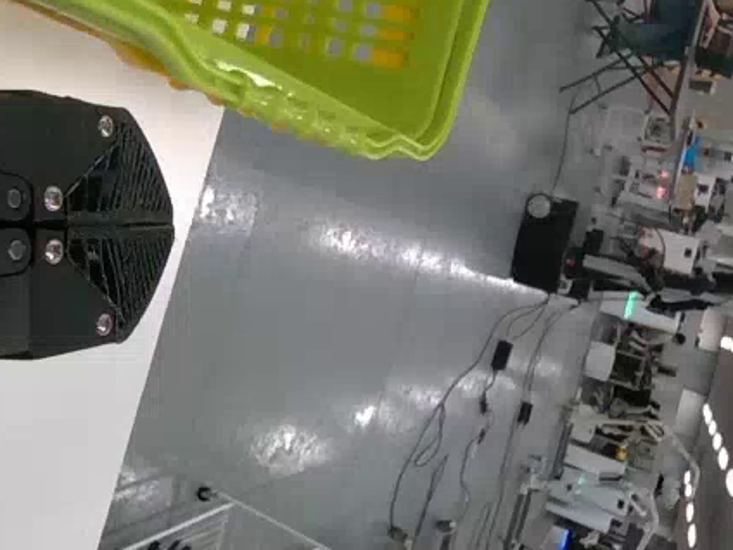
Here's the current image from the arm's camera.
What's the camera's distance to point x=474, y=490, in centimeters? 503 centimeters.
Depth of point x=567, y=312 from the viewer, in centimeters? 671 centimeters.
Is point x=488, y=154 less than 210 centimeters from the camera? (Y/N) N.
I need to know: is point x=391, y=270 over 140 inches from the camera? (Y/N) N.
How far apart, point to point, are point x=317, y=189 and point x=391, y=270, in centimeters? 73 centimeters.
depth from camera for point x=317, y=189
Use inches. 81 inches.
